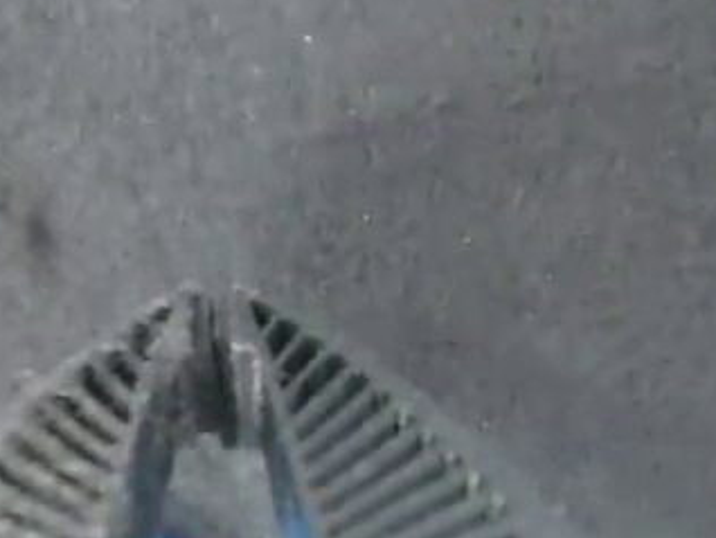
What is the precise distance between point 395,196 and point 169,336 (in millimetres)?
47

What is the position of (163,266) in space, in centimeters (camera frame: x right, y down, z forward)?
(-2.9, 0.0, 15.0)

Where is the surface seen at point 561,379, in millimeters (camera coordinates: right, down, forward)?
(30, 16, 154)

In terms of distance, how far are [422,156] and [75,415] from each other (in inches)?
2.69

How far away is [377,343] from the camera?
0.152 m

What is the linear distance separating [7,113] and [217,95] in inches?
1.24

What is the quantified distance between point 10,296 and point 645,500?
0.098 meters

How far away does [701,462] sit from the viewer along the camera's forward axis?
0.509 ft

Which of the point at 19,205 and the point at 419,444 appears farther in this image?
the point at 19,205

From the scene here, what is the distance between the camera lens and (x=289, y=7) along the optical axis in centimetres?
14.9

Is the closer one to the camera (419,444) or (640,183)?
(419,444)

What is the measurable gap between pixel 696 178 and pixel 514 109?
1.12 inches

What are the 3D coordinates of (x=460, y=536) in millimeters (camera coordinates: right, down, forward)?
(9, 23, 92)

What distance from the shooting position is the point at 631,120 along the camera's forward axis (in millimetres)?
152

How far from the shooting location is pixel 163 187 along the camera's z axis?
0.491ft

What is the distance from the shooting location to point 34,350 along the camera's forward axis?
0.150m

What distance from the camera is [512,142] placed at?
0.497ft

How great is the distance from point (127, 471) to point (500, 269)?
7.2cm

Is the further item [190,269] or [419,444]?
[190,269]

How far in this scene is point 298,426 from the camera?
105 mm

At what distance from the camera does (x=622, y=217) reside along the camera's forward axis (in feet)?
0.501
